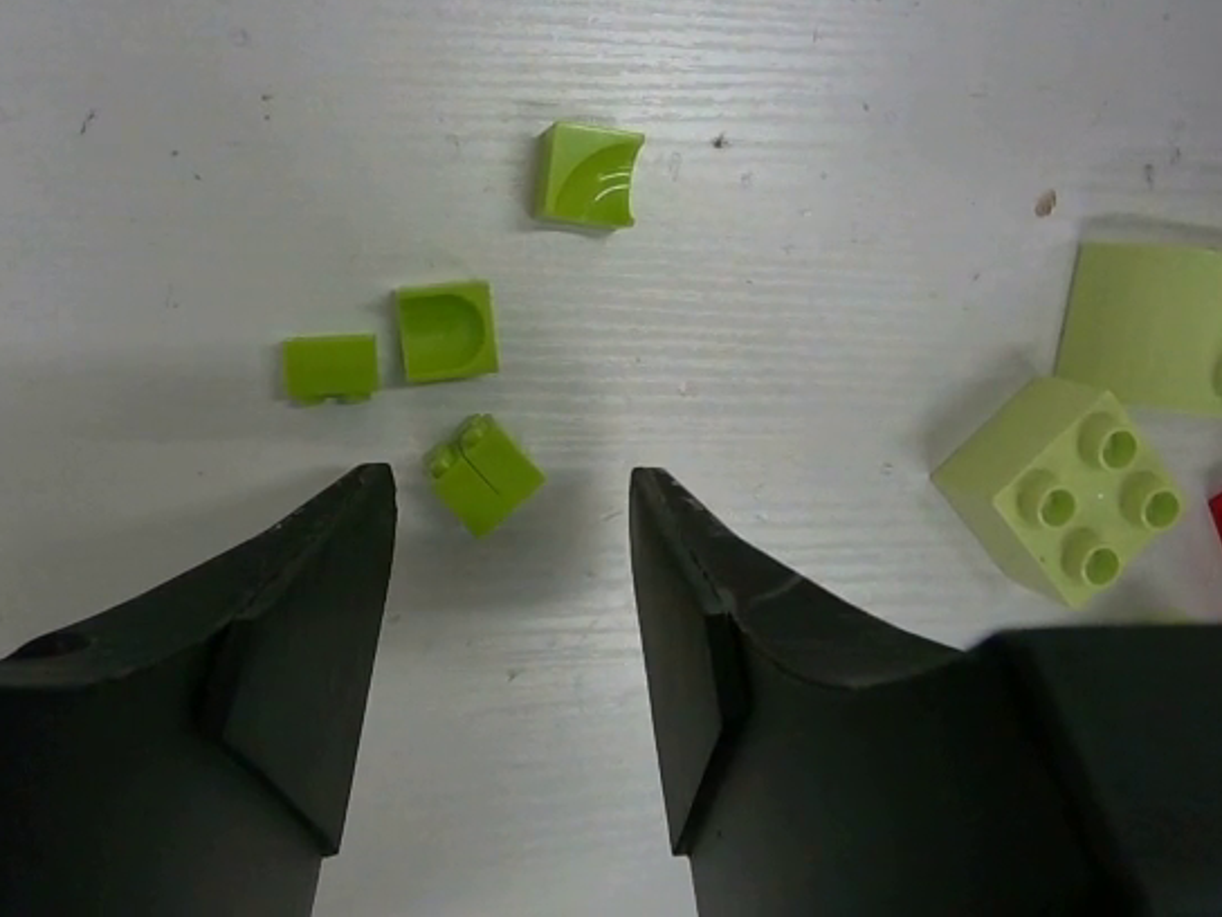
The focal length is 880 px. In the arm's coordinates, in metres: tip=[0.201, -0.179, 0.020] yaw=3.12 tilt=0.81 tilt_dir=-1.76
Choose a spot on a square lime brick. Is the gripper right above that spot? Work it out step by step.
Square lime brick: at (486, 477)
Spot straight below the gripper: (522, 484)
Offset right in the image ≈ -0.006 m
Offset up in the image ≈ 0.001 m
Image right, in the arm's axes = (cos(yaw), sin(yaw)) = (cos(3.12), sin(3.12)) = (-1.000, 0.022)
Image up, in the arm's axes = (-sin(yaw), cos(yaw)) = (-0.022, -1.000)
Move = offset right × image right + offset up × image up = -0.006 × (-1.000, 0.022) + 0.001 × (-0.022, -1.000) = (0.006, -0.001) m
Goal = tip + move = (0.201, -0.179) + (0.006, -0.001) = (0.207, -0.180) m
Length of the move = √(0.006² + (-0.001)²) = 0.006 m
Lined up (within 0.02 m)? 0.006 < 0.02, so yes
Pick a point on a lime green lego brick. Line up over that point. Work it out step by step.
Lime green lego brick: at (585, 174)
Spot straight below the gripper: (522, 484)
Offset right in the image ≈ 0.011 m
Offset up in the image ≈ 0.052 m
Image right, in the arm's axes = (cos(yaw), sin(yaw)) = (cos(3.12), sin(3.12)) = (-1.000, 0.022)
Image up, in the arm's axes = (-sin(yaw), cos(yaw)) = (-0.022, -1.000)
Move = offset right × image right + offset up × image up = 0.011 × (-1.000, 0.022) + 0.052 × (-0.022, -1.000) = (-0.012, -0.052) m
Goal = tip + move = (0.201, -0.179) + (-0.012, -0.052) = (0.189, -0.231) m
Length of the move = √((-0.012)² + (-0.052)²) = 0.053 m
Lined up to begin with (within 0.02 m)? 0.053 ≥ 0.02, so no
